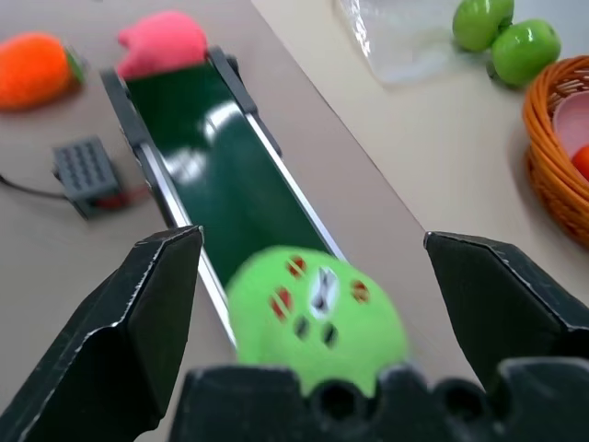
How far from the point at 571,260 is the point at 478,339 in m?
0.346

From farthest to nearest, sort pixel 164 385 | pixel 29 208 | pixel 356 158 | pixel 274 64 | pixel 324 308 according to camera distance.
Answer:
pixel 274 64, pixel 356 158, pixel 29 208, pixel 324 308, pixel 164 385

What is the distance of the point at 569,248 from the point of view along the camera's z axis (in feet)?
1.146

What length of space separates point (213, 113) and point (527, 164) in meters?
0.343

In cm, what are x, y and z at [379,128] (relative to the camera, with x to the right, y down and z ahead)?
(10.3, -10.4, 41.7)

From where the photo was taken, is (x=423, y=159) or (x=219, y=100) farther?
(x=423, y=159)

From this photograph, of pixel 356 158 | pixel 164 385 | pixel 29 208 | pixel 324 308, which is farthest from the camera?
pixel 356 158

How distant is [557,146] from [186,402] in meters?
0.393

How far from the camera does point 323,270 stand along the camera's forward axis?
0.223 m

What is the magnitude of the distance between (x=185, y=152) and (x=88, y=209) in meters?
0.103

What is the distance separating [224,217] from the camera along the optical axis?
249 millimetres

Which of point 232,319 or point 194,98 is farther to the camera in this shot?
point 194,98

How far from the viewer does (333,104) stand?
428 mm

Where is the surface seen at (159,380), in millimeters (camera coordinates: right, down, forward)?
(-24, 30, 67)

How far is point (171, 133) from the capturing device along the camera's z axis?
0.935ft

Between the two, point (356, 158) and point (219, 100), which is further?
point (356, 158)

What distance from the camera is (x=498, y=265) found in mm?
72

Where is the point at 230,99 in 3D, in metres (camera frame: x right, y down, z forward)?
(-0.051, -0.103, 0.315)

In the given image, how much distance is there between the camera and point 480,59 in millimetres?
506

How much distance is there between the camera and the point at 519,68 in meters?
0.447

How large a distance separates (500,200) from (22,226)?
44.4 cm

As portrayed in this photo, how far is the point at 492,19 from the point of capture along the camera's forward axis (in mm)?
467

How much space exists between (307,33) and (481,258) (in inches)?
19.33
